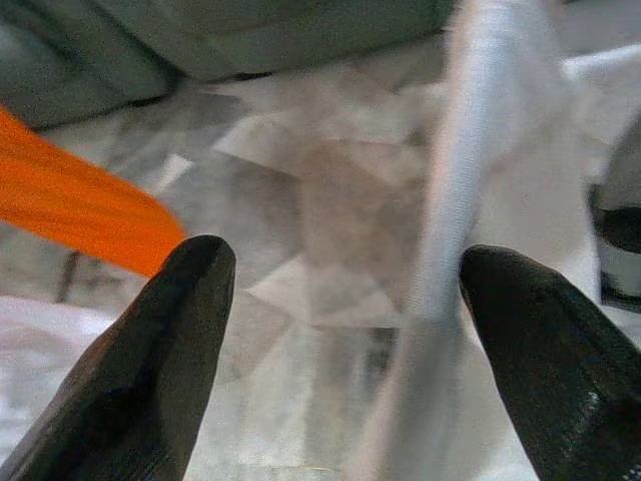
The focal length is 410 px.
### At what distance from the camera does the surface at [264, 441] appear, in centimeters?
About 84.8 centimeters

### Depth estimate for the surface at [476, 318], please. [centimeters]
About 9.1 centimeters

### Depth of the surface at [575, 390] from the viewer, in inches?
About 2.4 inches

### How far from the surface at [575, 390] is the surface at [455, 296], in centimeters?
About 3.5 centimeters

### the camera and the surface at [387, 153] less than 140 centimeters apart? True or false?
True

